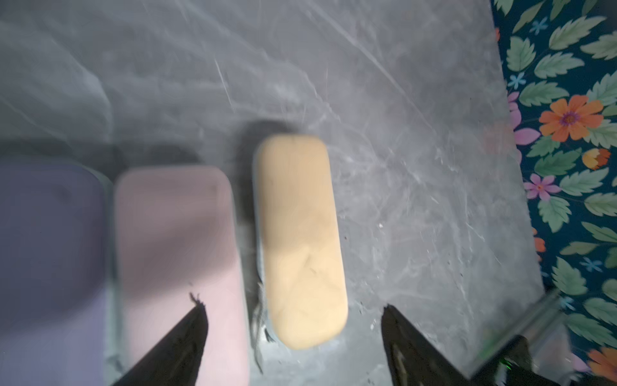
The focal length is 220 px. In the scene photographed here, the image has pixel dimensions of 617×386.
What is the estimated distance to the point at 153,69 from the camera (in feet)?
0.598

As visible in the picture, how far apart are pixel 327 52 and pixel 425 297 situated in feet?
1.108

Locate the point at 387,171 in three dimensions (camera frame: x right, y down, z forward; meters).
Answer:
(0.124, -0.029, 0.297)

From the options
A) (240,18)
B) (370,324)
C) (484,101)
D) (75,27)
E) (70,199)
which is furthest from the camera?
(484,101)

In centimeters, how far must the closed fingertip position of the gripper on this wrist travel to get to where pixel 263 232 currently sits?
8.0

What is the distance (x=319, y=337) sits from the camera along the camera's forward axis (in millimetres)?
176

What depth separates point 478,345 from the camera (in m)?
0.350

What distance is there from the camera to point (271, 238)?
0.165 metres

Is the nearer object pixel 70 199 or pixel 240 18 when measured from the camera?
pixel 70 199

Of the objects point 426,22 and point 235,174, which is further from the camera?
point 426,22

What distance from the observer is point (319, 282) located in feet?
0.594

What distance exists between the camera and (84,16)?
16.5 centimetres

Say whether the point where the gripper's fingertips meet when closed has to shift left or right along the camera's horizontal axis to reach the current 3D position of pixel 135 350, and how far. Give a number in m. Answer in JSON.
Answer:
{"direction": "left", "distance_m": 0.096}

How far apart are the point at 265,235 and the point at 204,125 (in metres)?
0.111

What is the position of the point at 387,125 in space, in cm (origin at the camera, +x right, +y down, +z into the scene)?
(12.7, -9.2, 30.6)

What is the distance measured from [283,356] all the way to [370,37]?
0.390 meters

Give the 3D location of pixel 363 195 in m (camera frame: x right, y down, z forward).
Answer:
(0.083, 0.001, 0.274)

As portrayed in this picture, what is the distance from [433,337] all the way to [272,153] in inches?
13.18

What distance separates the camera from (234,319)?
15.2 centimetres

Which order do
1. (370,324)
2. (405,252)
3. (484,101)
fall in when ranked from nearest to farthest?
(370,324), (405,252), (484,101)

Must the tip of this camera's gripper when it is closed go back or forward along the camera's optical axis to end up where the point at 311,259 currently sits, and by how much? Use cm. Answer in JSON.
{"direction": "forward", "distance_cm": 8.5}

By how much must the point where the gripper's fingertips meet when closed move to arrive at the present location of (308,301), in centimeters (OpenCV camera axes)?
(0.9, 3.0, 7.9)

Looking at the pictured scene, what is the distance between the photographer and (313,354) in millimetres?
223

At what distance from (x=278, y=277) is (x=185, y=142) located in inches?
5.26

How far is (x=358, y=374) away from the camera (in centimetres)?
24.4

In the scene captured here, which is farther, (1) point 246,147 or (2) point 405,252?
(2) point 405,252

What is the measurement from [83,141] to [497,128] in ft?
2.196
